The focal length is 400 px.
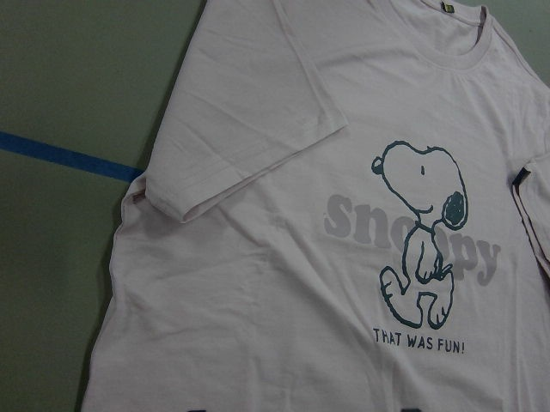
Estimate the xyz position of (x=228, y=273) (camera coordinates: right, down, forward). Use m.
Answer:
(-0.032, 0.044, 0.269)

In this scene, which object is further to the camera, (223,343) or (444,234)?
(444,234)

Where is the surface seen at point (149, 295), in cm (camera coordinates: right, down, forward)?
(-7.7, 5.3, 24.3)

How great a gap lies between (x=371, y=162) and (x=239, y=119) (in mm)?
124

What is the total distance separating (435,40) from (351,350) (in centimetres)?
32.1

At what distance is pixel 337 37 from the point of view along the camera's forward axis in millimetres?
349

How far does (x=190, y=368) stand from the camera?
0.250 m

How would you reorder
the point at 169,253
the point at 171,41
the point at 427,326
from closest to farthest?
the point at 169,253
the point at 171,41
the point at 427,326

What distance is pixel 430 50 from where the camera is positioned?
0.406 metres

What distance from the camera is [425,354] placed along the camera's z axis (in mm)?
341

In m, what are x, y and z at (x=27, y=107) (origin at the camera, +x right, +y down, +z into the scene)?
(-0.144, -0.059, 0.232)

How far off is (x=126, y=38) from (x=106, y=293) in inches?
6.55

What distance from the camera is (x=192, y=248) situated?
26.1 cm

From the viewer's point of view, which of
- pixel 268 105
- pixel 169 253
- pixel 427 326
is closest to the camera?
pixel 169 253

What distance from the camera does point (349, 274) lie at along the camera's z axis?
0.316 meters

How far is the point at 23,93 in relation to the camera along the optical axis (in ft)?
0.761

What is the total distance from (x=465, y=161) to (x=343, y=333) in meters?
0.225

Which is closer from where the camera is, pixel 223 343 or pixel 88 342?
pixel 88 342

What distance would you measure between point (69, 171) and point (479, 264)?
0.364 meters

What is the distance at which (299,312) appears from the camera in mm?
290

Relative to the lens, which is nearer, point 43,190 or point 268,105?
point 43,190

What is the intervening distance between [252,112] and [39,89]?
0.137m

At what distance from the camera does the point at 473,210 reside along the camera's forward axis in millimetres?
399
